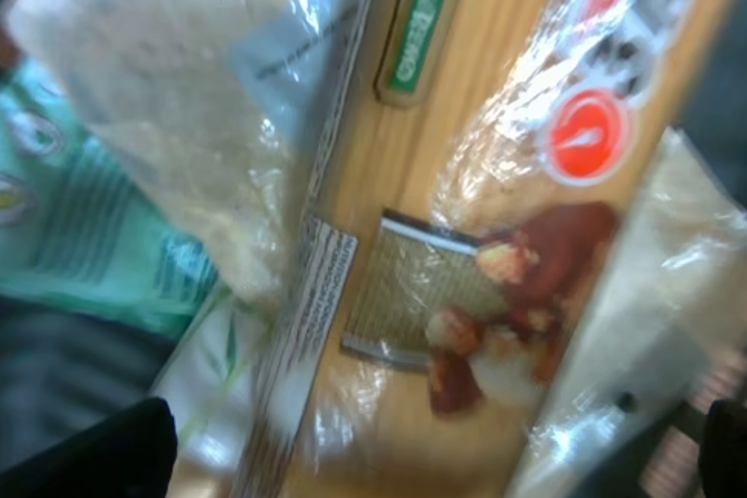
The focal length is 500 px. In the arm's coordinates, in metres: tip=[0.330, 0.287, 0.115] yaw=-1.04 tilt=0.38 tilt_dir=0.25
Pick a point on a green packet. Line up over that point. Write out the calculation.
Green packet: pixel (54, 238)
Going straight down, the gripper lands at: (401, 317)
Error right in the picture ≈ -0.094 m
Error up in the picture ≈ 0.032 m
Picture right, in the arm's axes = (cos(yaw), sin(yaw)) = (cos(-1.04), sin(-1.04)) = (0.506, -0.862)
Picture up, in the arm's axes = (-sin(yaw), cos(yaw)) = (0.862, 0.506)
Move = error right × picture right + error up × picture up = -0.094 × (0.506, -0.862) + 0.032 × (0.862, 0.506) = (-0.020, 0.097) m
Target = tip + move = (0.330, 0.287) + (-0.020, 0.097) = (0.310, 0.384) m
Distance to move = √((-0.020)² + 0.097²) = 0.099 m
Already lined up (within 0.02 m)? 0.099 ≥ 0.02, so no
